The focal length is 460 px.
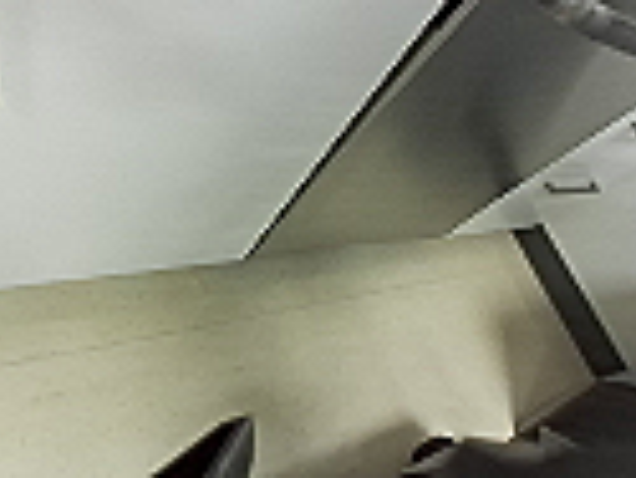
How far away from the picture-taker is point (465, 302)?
4.522 feet

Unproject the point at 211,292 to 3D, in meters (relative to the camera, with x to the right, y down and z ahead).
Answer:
(-0.231, 0.116, 0.998)

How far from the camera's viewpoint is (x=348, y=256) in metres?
1.244

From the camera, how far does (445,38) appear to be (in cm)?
51.6

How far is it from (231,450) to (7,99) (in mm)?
458

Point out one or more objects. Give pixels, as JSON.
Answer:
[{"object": "door", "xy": [501, 134]}]

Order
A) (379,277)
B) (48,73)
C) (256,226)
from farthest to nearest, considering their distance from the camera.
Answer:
(379,277) > (256,226) > (48,73)

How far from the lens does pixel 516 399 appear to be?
127.9cm

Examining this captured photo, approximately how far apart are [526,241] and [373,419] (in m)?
0.939

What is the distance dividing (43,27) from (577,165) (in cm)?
112.7

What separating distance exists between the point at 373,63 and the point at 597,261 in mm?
1224

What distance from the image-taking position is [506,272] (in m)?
1.556

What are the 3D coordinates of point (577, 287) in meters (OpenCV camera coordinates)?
(0.842, 0.157, 1.501)

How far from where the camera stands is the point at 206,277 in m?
1.013

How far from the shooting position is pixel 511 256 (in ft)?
5.297

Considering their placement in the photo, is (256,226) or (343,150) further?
(256,226)

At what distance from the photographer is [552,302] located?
157.8 cm

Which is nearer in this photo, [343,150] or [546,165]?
[343,150]
